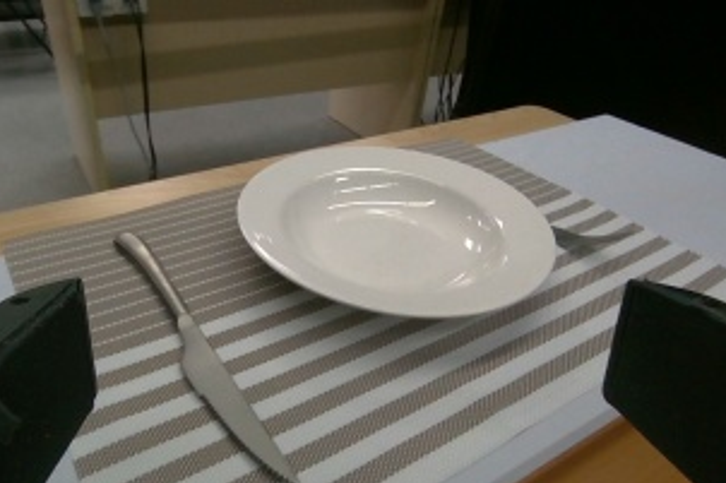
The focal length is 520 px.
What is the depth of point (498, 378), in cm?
29.1
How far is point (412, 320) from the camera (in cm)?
32.7
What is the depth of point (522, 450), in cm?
25.5
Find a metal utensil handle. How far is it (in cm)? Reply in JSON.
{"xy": [128, 243], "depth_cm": 36.5}
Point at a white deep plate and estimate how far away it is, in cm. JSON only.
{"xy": [393, 229], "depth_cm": 39.7}
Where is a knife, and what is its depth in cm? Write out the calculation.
Pixel: (205, 373)
Edge pixels: (185, 376), (218, 355)
Span in the image = √((218 - 185)² + (376 - 355)²) = 39 px
Physical span ≈ 2.1 cm
Distance = focal length × physical span / span in the image = 520 × 2.1 / 39 = 28.0 cm
